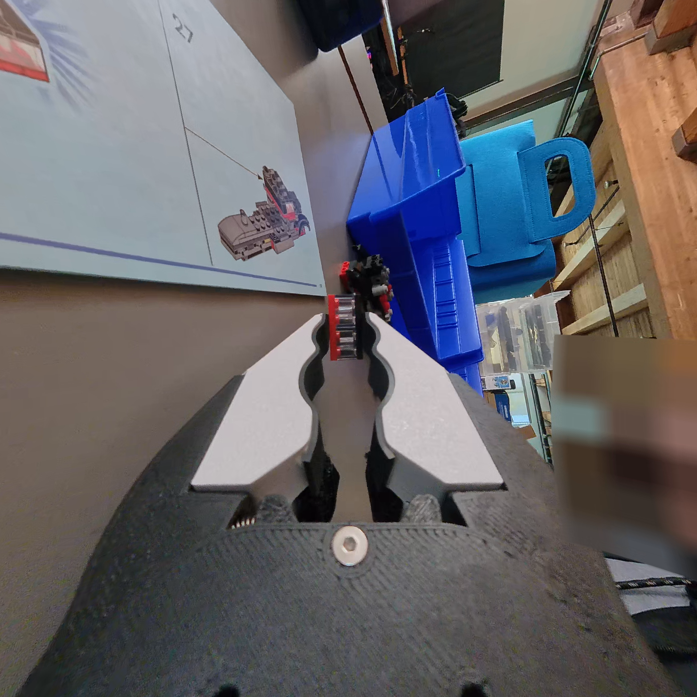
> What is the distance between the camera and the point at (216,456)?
Approximately 70 millimetres
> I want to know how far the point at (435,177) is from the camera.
Approximately 228 millimetres
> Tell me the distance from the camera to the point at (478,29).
Approximately 3180 millimetres
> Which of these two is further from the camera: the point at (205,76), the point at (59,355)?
The point at (205,76)
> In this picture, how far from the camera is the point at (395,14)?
Approximately 2920 millimetres
